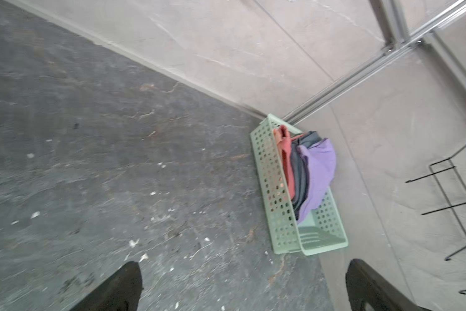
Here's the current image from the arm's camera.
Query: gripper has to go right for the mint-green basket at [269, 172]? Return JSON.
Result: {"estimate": true}
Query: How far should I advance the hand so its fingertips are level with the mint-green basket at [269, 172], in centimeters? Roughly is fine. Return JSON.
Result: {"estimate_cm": 40}
